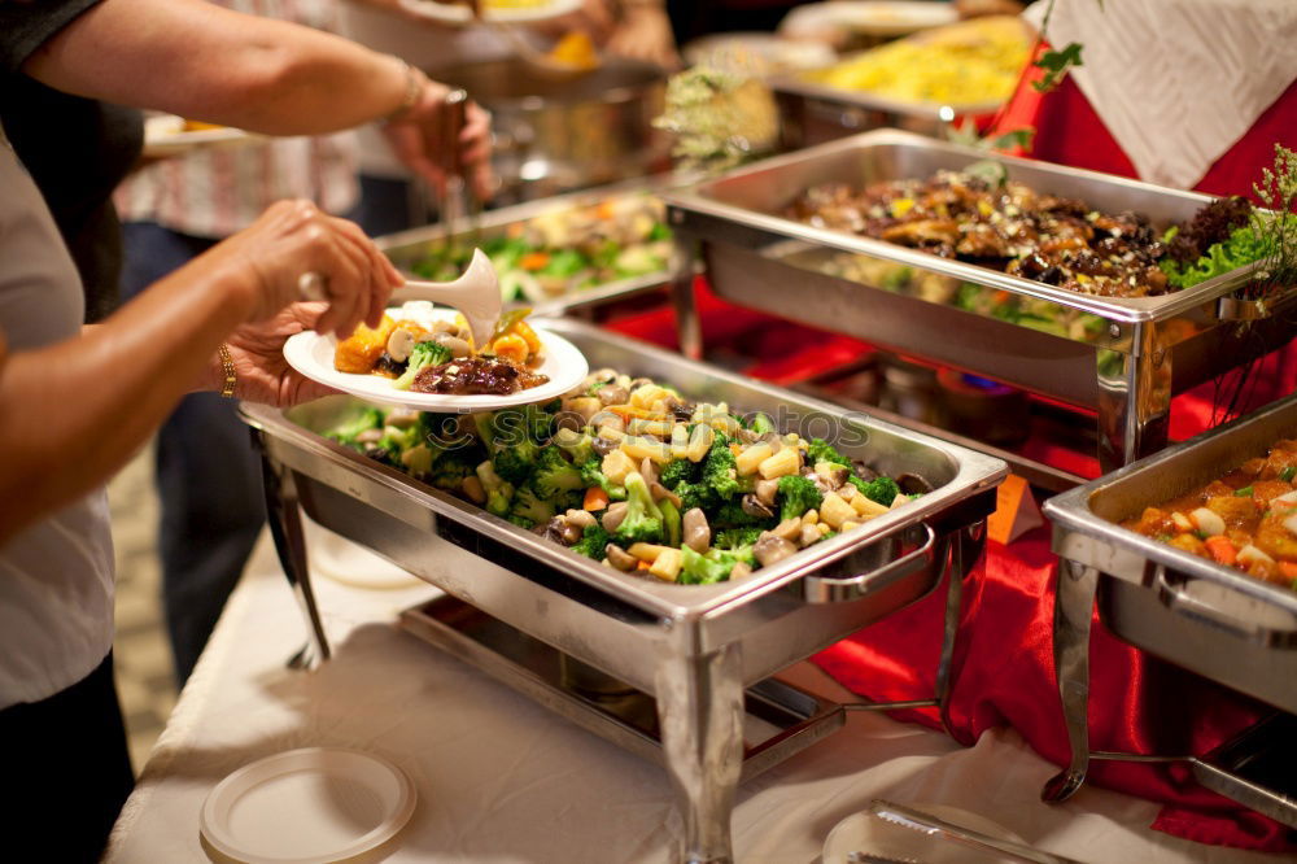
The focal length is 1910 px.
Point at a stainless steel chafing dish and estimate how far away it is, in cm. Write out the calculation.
Position in the image: (520, 217)
Endpoints: (375, 240), (666, 271)
Span in pixels = √((666 - 375)² + (271 - 240)²) = 293 px
Physical span ≈ 32.8 cm
Distance = focal length · physical span / span in pixels = 1910 · 32.8 / 293 = 213.8 cm
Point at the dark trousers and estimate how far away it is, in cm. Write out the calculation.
Position in the image: (196, 475)
Endpoints: (165, 230), (192, 670)
Span in pixels = √((192 - 165)² + (670 - 230)²) = 441 px
Physical span ≈ 52.1 cm
Distance = focal length · physical span / span in pixels = 1910 · 52.1 / 441 = 225.6 cm
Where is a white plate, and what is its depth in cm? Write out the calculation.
Position in the image: (383, 392)
Endpoints: (289, 363), (583, 376)
Span in pixels = √((583 - 289)² + (376 - 363)²) = 294 px
Physical span ≈ 23.6 cm
Distance = focal length · physical span / span in pixels = 1910 · 23.6 / 294 = 153.3 cm
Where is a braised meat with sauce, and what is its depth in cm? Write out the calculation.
Position in the image: (1000, 231)
Endpoints: (803, 195), (1156, 260)
Span in pixels = √((1156 - 803)² + (260 - 195)²) = 359 px
Physical span ≈ 33.6 cm
Distance = focal length · physical span / span in pixels = 1910 · 33.6 / 359 = 178.8 cm
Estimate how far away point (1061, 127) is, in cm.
196.0
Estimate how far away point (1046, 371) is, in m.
1.63
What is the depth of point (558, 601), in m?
1.44
